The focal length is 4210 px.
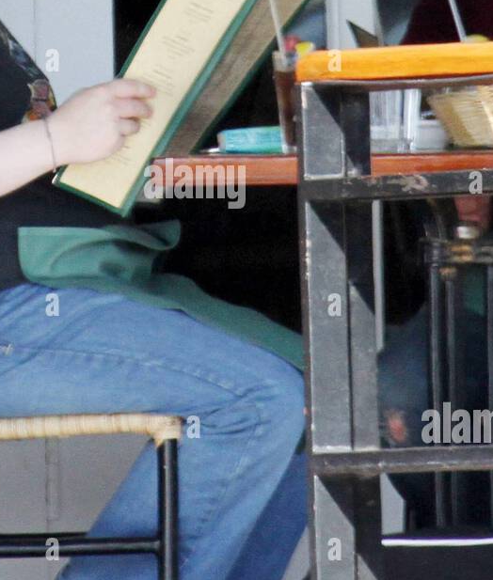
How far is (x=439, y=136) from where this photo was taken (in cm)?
644

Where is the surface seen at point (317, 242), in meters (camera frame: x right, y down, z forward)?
(0.09, -0.06, 5.36)

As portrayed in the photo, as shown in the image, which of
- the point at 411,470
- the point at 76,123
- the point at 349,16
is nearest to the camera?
the point at 411,470

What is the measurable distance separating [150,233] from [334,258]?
1.78m

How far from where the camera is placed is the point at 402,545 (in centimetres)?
597

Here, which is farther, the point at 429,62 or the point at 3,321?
the point at 3,321

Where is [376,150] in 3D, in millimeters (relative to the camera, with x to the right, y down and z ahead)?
(197, -211, 6376)

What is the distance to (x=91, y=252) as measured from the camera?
672 centimetres

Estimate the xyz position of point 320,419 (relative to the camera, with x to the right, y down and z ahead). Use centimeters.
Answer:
(9, 16, 531)

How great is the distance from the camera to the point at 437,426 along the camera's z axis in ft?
21.6

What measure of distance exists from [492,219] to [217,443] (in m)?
0.83

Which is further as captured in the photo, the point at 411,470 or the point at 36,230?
the point at 36,230

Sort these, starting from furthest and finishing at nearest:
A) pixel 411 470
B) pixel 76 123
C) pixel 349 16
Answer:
pixel 349 16, pixel 76 123, pixel 411 470

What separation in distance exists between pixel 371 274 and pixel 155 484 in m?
1.42

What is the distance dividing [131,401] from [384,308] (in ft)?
6.81

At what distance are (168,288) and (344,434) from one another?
71.5 inches

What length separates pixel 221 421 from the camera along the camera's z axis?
21.9ft

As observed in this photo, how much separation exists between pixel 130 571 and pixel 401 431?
52cm

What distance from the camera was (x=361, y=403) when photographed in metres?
5.40

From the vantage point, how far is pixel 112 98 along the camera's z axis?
6.36 m

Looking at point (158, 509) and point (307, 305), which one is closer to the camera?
point (307, 305)

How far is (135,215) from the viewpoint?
8.40 meters

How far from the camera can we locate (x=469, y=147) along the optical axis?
632 centimetres
